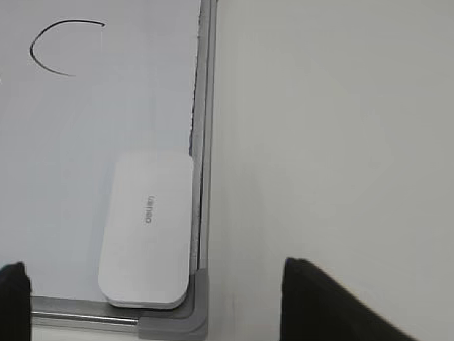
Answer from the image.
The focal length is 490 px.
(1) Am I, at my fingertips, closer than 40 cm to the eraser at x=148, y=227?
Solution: yep
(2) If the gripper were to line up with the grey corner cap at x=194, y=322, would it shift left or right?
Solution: right
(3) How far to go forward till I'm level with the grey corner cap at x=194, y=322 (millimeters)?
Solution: 158
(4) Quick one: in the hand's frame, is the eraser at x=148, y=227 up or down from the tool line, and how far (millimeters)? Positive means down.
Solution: 99
